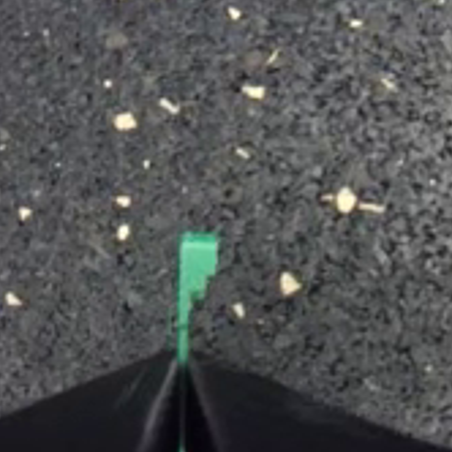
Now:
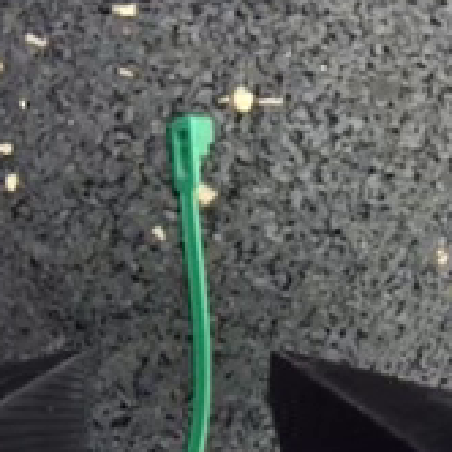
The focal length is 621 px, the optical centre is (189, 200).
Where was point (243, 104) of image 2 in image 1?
[345, 205]
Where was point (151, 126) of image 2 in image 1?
[254, 209]
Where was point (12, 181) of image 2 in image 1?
[123, 231]
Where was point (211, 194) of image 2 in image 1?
[294, 285]
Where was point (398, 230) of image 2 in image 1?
out of view
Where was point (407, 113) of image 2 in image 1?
out of view
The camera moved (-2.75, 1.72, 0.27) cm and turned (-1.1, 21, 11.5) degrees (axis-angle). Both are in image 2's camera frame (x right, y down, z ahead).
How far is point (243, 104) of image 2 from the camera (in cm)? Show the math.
Match in image 1: (345, 205)
Lens distortion: small
Corrected for the turn = (345, 205) rotated by (1.1, -21, -11.5) degrees = (112, 185)
Shift in x = 112 - 243 = -131 px
Pixels from centre = 112 - 189 = -77 px
Depth = (focal length × move right - pixels from centre × move ahead) / shift = (621 × (-2.75) - (-77) × 0.27) / (-131) = (-1707.75 - (-20.79)) / (-131) = -1686.96 / (-131) = 12.9 cm
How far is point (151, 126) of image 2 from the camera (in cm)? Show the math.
Match in image 1: (254, 209)
Lens distortion: small
Corrected for the turn = (254, 209) rotated by (1.1, -21, -11.5) degrees = (23, 207)
Shift in x = 23 - 151 = -128 px
Pixels from centre = 23 - 189 = -166 px
Depth = (focal length × move right - pixels from centre × move ahead) / shift = (621 × (-2.75) - (-166) × 0.27) / (-128) = (-1707.75 - (-44.82)) / (-128) = -1662.93 / (-128) = 13.0 cm
